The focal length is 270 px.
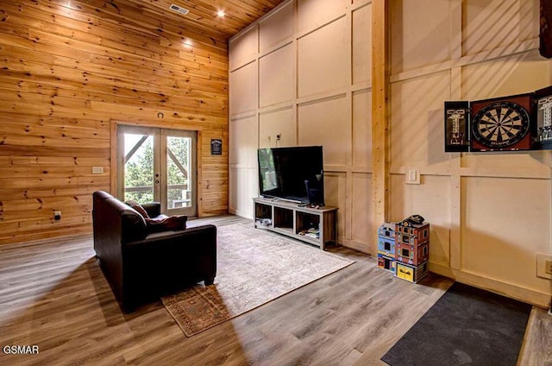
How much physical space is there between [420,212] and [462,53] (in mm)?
1812

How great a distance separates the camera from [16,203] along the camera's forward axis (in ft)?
14.5

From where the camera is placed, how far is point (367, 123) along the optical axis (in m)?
3.86

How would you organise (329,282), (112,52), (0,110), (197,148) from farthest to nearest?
(197,148)
(112,52)
(0,110)
(329,282)

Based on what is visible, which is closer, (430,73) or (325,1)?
(430,73)

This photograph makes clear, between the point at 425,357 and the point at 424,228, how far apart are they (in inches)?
61.6

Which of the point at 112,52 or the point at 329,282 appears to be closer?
the point at 329,282

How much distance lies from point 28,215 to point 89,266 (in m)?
2.11

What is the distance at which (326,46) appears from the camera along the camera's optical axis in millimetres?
4375

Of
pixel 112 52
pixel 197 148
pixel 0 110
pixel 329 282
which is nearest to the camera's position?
pixel 329 282

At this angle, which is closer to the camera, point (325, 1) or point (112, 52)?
point (325, 1)

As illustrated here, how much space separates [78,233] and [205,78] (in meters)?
4.15

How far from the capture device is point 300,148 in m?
4.49

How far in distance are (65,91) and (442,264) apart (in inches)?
251

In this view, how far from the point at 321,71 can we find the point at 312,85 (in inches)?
10.1

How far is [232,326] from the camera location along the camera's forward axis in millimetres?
2191

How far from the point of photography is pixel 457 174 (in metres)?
2.96

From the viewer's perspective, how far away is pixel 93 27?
4.98 metres

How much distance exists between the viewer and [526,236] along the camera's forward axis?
2.58 meters

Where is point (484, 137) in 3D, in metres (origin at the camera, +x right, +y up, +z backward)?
(2.12, 0.46, -2.77)

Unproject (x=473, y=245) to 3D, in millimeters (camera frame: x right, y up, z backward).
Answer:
(2105, -668, -2910)

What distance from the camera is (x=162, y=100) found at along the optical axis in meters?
5.79

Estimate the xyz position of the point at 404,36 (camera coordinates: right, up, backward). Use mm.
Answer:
(1620, 1837, -3424)
